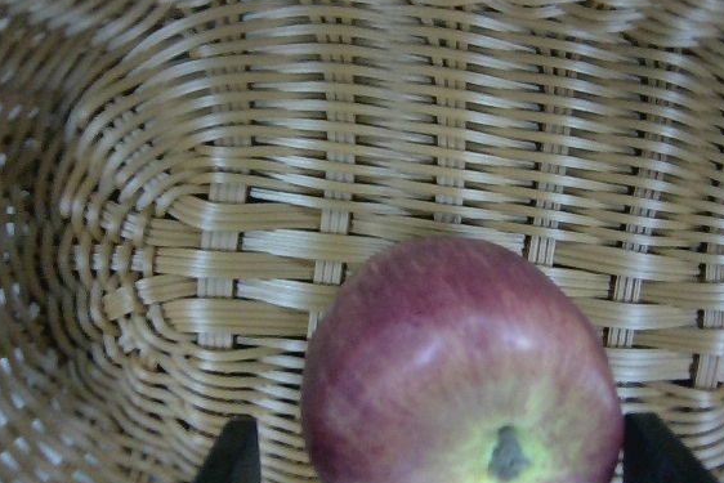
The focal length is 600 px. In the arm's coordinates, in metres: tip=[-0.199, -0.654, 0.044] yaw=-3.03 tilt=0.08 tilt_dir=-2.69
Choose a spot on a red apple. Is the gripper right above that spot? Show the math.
Red apple: pixel (460, 401)
Spot straight below the gripper: (437, 429)
Offset right in the image ≈ -0.001 m
Offset up in the image ≈ 0.022 m
Image right, in the arm's axes = (cos(yaw), sin(yaw)) = (cos(-3.03), sin(-3.03)) = (-0.994, -0.111)
Image up, in the arm's axes = (-sin(yaw), cos(yaw)) = (0.111, -0.994)
Move = offset right × image right + offset up × image up = -0.001 × (-0.994, -0.111) + 0.022 × (0.111, -0.994) = (0.003, -0.022) m
Target = tip + move = (-0.199, -0.654) + (0.003, -0.022) = (-0.196, -0.676) m
Distance to move = √(0.003² + (-0.022)²) = 0.022 m
Lined up (within 0.02 m)? 0.022 ≥ 0.02, so no
